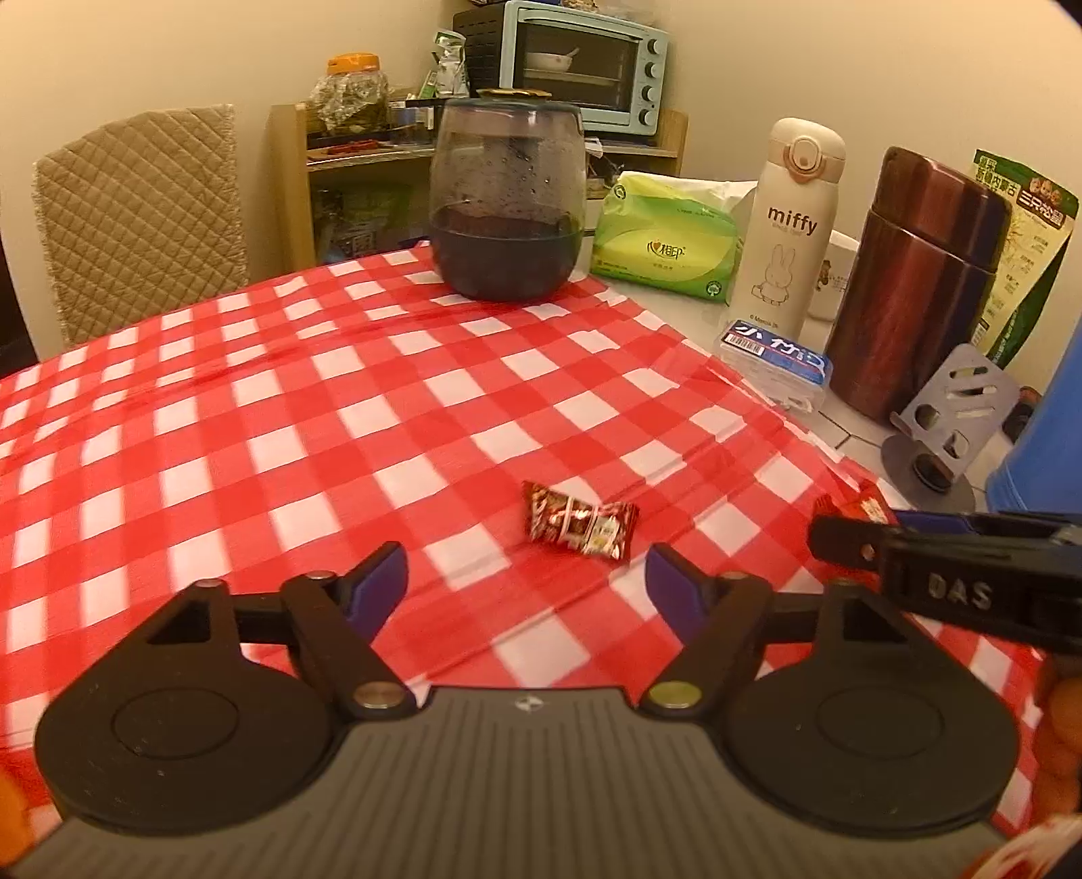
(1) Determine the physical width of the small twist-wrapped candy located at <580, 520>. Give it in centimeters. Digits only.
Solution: 2.2
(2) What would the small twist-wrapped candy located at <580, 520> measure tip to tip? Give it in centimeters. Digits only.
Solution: 4.7
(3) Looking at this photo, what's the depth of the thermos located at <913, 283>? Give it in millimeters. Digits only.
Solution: 261
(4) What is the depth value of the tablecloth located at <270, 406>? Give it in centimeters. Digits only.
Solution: 27.1
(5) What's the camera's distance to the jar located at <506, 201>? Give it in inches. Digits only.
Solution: 13.5
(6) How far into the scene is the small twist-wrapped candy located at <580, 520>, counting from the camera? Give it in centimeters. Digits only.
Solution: 21.0
